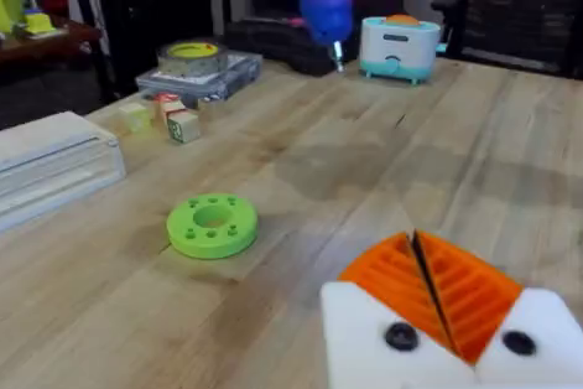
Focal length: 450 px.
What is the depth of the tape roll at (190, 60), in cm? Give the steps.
Real size ~ 10.6 cm
Edge pixels: (159, 58), (227, 58)
Size in pixels = 227 - 159 = 68 px
Distance = focal length * real size / size in pixels = 450 * 10.6 / 68 = 70.1 cm
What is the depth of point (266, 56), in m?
0.88
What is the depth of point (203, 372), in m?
0.33
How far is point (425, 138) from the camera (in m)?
0.63
